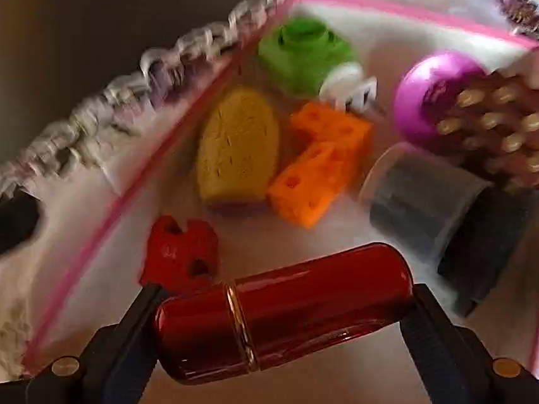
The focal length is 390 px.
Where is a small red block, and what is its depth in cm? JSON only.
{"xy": [183, 254], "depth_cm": 16.3}
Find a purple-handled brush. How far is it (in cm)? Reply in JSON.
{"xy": [477, 115], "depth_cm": 15.8}
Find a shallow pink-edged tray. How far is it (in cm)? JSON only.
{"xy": [91, 241], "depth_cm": 16.1}
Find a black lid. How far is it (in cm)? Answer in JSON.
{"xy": [488, 241], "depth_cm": 11.6}
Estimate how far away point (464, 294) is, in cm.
12.8
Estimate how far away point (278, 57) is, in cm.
20.9
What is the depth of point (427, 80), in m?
0.175
